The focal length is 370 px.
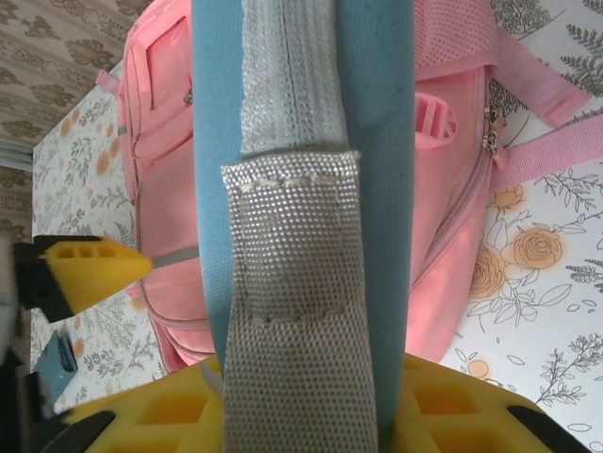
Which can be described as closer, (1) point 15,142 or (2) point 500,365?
(2) point 500,365

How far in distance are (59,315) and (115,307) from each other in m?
0.289

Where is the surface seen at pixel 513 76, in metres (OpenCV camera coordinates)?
(0.146, -0.104, 0.254)

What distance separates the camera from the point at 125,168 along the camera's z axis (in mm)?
384

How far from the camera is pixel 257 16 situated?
0.061 metres

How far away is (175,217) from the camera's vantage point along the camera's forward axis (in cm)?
31.3

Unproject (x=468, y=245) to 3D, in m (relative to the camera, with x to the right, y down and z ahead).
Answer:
(0.103, 0.012, 0.229)

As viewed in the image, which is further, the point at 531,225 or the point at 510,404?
the point at 531,225

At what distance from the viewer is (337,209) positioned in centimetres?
5.8

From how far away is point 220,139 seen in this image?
0.065 m

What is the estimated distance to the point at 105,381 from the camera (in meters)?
0.506

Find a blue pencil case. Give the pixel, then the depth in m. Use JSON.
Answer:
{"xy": [377, 189], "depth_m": 0.063}

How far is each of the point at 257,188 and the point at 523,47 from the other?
10.96 inches

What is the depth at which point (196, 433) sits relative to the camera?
0.057 meters

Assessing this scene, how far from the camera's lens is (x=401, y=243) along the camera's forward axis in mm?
65

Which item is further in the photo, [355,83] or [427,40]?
[427,40]

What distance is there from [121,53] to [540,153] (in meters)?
0.645

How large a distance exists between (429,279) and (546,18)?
0.196 m
